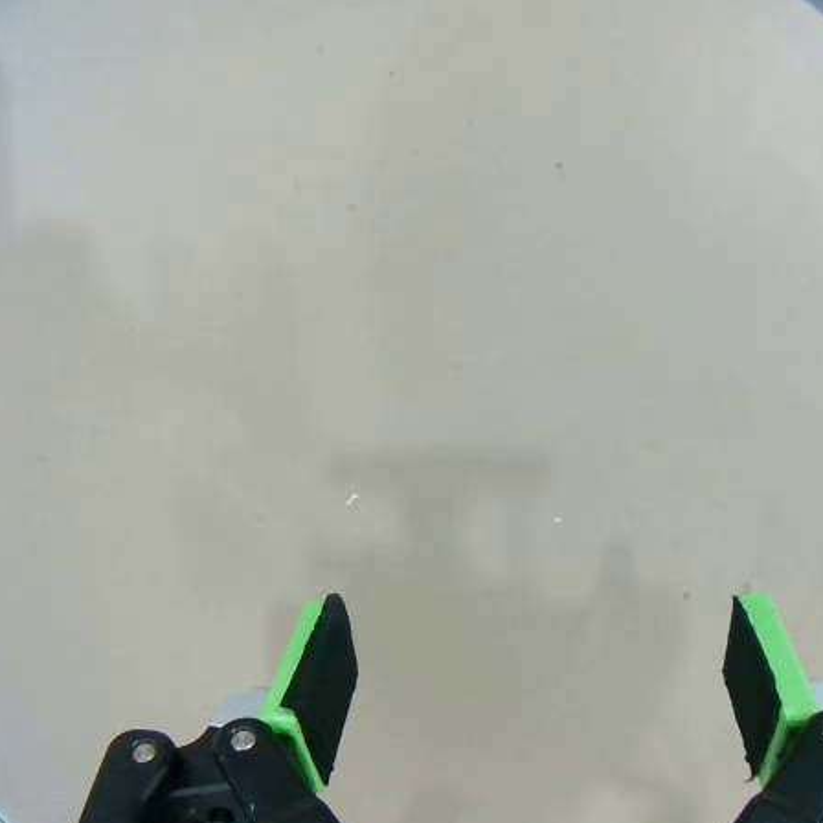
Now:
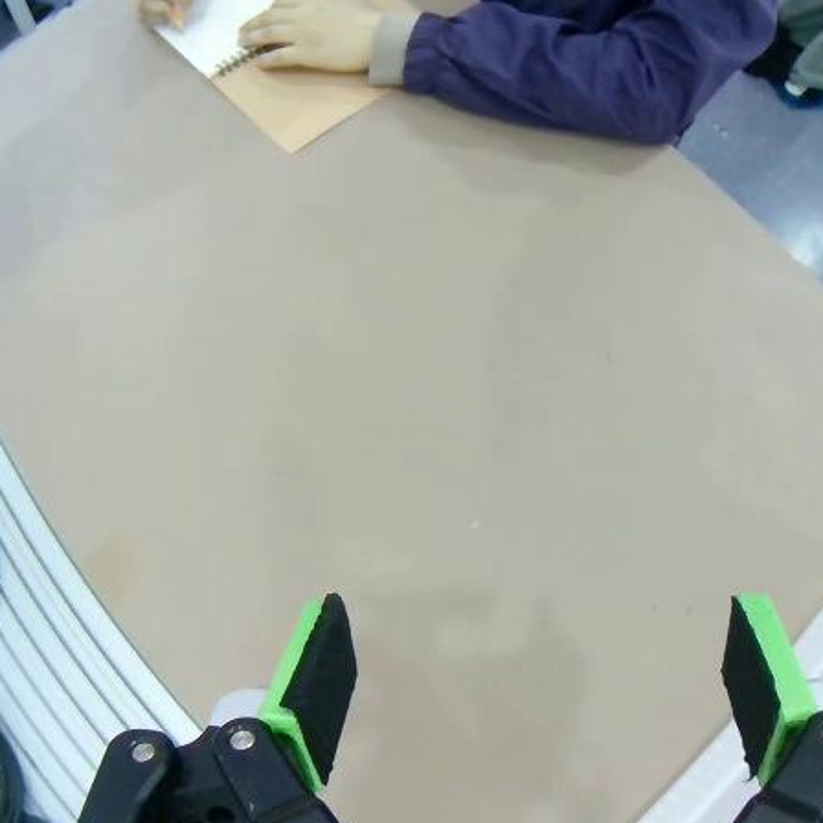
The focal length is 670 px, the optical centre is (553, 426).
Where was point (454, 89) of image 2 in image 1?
out of view
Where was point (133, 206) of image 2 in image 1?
out of view
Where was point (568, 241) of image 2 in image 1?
[472, 1]
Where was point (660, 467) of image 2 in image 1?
[670, 347]
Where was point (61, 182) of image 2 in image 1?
out of view
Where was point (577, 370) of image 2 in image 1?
[505, 193]
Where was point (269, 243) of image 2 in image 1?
[18, 101]
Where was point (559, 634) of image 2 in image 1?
[525, 668]
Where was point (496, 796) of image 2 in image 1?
out of view
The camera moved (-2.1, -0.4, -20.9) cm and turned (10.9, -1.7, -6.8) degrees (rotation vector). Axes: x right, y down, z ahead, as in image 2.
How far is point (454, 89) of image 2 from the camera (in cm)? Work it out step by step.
Match in image 1: out of view, so can't triangulate
Depth by eye: about 51.0 cm
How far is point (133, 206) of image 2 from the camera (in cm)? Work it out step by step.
Match in image 1: out of view, so can't triangulate
Depth by eye: about 45.8 cm
